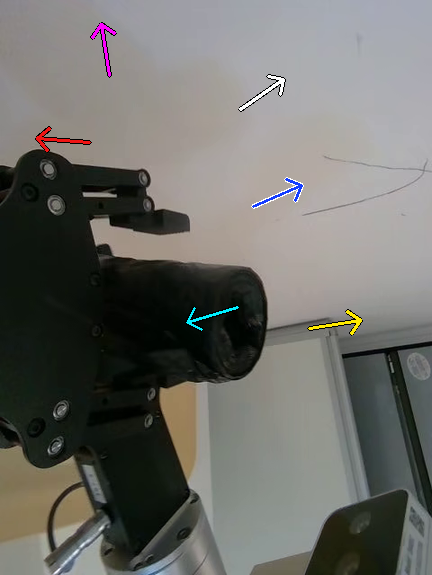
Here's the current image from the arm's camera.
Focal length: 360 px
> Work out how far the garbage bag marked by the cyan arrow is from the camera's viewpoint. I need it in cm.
12.5cm
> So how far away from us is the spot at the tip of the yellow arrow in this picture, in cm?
81.9cm
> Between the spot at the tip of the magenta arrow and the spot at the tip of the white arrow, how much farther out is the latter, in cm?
3.1cm
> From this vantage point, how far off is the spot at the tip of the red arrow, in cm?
23.3cm
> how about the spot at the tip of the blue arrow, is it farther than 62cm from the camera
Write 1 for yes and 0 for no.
0
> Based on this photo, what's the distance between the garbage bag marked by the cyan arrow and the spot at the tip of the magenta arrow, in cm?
15.2cm
